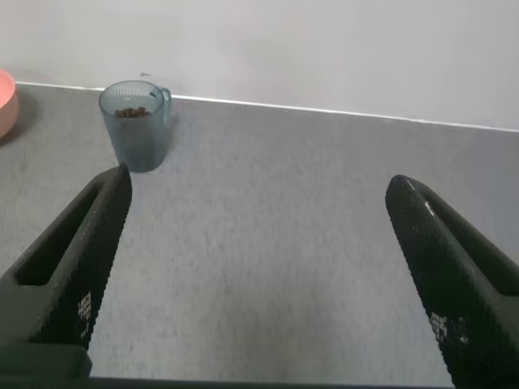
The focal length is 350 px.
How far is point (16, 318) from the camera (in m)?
0.068
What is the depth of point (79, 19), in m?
0.553
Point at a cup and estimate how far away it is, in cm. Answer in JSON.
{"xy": [138, 125], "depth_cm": 45.0}
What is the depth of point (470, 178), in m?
0.565
